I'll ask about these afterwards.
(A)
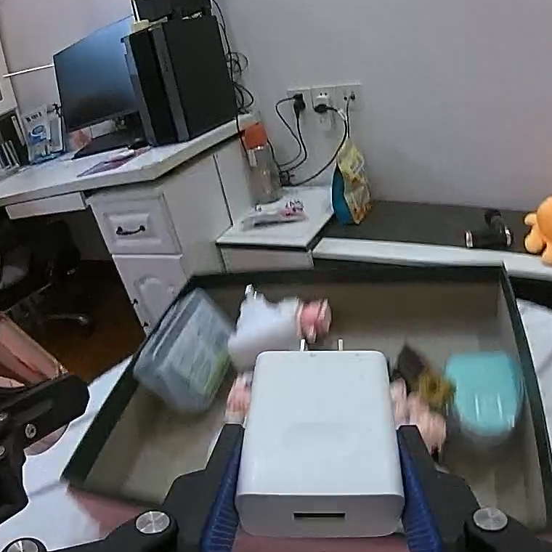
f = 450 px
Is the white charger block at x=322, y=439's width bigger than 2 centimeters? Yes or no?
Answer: Yes.
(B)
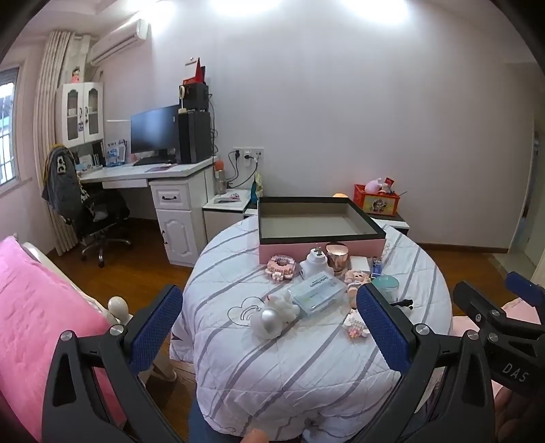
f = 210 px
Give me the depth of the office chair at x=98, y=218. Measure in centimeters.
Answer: 132.9 centimeters.
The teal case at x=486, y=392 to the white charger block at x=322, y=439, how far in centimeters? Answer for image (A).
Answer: 18.7 centimeters.
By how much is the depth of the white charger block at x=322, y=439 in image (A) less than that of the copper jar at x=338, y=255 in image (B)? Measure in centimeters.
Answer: 26.4 centimeters.
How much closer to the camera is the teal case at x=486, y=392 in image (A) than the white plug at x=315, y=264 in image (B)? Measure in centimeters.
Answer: 10.1 centimeters.
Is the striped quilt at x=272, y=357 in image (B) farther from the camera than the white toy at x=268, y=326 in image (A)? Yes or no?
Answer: No.
